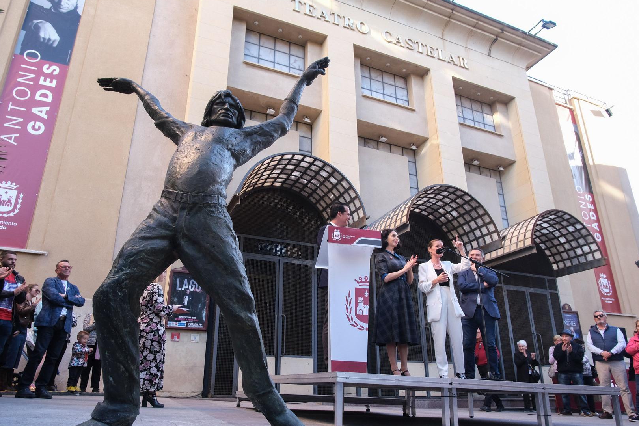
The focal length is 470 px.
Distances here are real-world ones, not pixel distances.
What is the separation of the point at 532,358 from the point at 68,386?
10686 millimetres

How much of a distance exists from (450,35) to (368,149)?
658cm

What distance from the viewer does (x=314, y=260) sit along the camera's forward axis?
42.5 feet

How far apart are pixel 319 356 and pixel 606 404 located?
639 centimetres

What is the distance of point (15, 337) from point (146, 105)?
6082 mm

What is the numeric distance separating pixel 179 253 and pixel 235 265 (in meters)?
0.36

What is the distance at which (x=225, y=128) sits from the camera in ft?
11.6

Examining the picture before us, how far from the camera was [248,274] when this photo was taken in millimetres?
12053

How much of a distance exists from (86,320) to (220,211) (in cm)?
805

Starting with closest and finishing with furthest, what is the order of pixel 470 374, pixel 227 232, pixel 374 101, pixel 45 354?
pixel 227 232 < pixel 470 374 < pixel 45 354 < pixel 374 101

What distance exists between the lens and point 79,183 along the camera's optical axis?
447 inches

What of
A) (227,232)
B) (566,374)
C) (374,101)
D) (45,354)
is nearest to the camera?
(227,232)

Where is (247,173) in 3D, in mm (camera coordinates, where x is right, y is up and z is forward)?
(-1676, 915, 11046)

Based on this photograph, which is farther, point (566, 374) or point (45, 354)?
point (566, 374)

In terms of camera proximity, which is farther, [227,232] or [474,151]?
[474,151]

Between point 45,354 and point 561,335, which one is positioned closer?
point 45,354

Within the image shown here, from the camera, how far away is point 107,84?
378 centimetres

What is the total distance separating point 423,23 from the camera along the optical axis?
17.9 metres

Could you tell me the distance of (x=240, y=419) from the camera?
4827 mm

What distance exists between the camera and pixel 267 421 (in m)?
4.68

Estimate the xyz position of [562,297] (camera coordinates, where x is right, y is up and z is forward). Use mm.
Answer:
(8185, -2846, 15606)

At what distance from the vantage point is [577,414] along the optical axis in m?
9.56

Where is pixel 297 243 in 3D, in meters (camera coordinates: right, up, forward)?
(-0.60, -0.84, 12.94)
